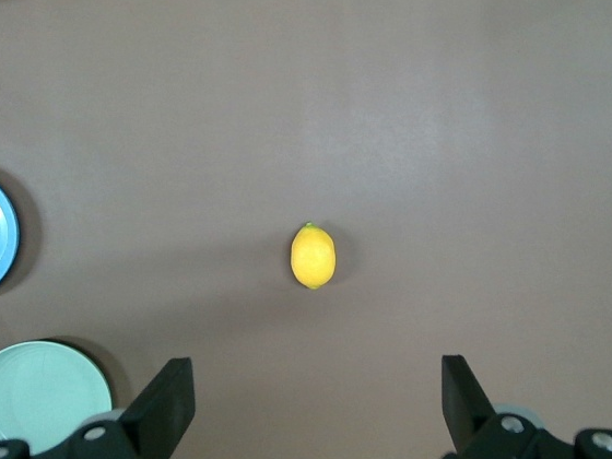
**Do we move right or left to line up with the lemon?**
left

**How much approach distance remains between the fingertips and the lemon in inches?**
16.0 inches

